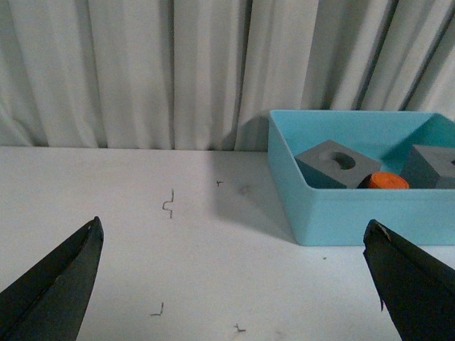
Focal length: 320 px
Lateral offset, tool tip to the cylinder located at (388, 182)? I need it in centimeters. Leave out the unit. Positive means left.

-24.8

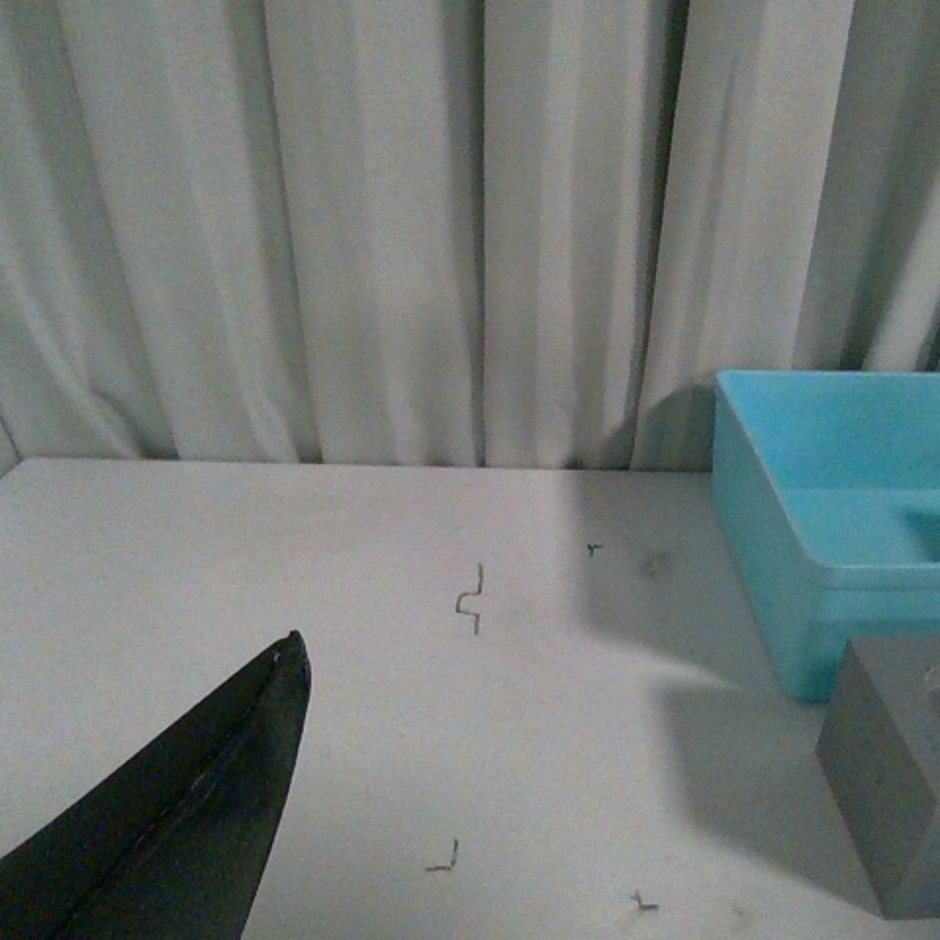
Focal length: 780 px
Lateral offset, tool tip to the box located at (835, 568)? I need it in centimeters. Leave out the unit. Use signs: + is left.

-13.2

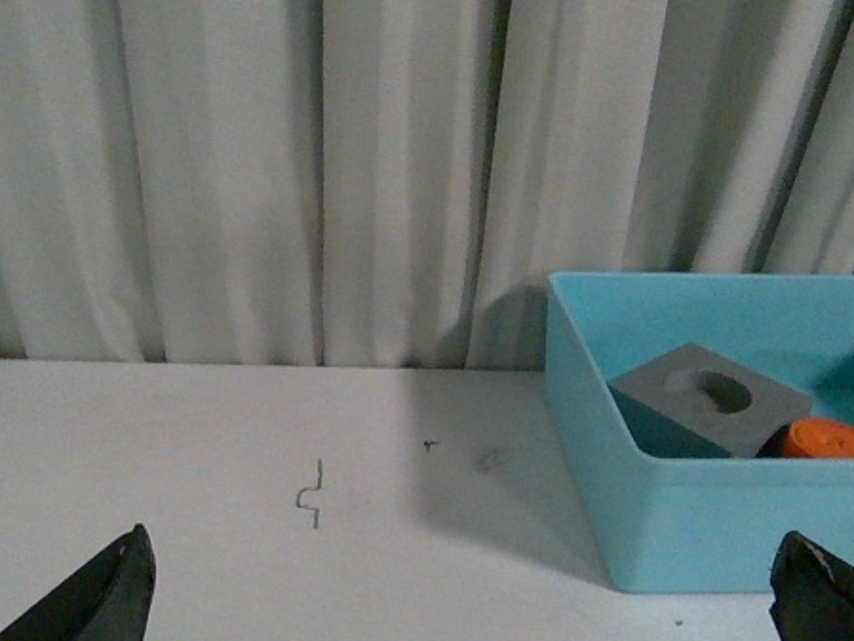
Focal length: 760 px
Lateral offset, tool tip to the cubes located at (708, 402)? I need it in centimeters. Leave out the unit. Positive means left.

-19.4

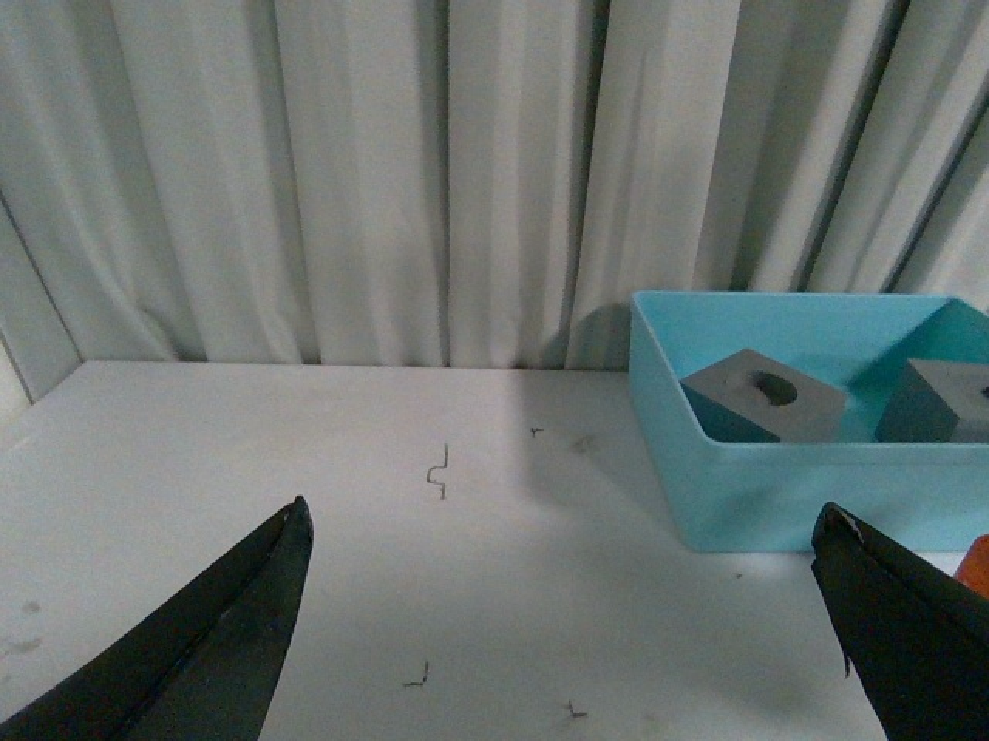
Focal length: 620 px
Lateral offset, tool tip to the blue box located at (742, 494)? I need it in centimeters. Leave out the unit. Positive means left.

-15.2

